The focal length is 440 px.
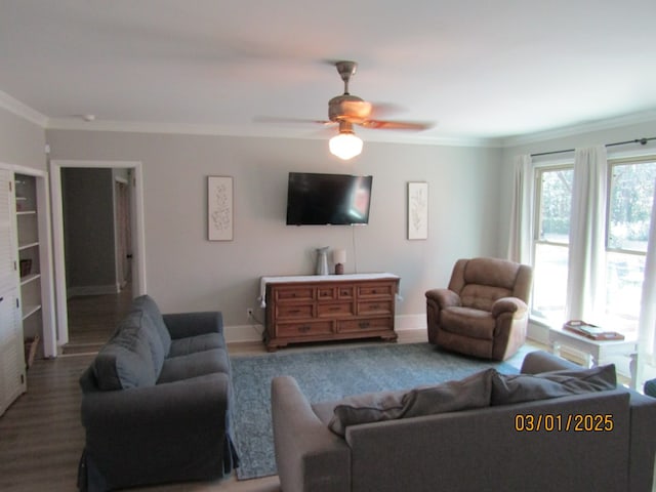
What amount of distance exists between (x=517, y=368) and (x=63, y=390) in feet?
14.3

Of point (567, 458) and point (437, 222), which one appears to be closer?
point (567, 458)

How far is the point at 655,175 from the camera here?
4.16 m

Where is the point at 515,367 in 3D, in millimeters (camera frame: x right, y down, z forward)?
(1941, 1261, 4613)

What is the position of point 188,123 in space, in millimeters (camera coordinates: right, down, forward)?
(-1589, -1391, 5047)

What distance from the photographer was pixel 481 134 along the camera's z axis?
575cm

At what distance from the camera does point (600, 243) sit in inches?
180

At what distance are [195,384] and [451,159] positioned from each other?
467cm

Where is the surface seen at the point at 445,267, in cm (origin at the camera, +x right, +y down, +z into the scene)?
(162, 29, 615)

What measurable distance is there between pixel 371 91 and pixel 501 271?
277cm

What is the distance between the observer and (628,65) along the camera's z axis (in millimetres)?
2879

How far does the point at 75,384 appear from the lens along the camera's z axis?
4113 millimetres

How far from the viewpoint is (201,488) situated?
2.65 meters

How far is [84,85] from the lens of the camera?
345 cm

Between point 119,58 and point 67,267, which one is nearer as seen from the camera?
point 119,58

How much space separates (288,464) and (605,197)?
4.18 meters

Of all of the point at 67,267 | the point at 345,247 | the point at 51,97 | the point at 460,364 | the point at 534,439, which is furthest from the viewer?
the point at 67,267

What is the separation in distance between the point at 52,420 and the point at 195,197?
269 centimetres

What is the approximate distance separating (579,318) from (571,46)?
318cm

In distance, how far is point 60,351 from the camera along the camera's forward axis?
4992 millimetres

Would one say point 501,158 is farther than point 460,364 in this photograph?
Yes

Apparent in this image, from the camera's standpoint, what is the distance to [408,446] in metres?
1.86

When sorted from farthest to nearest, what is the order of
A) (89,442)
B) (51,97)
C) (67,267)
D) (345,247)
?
(67,267), (345,247), (51,97), (89,442)
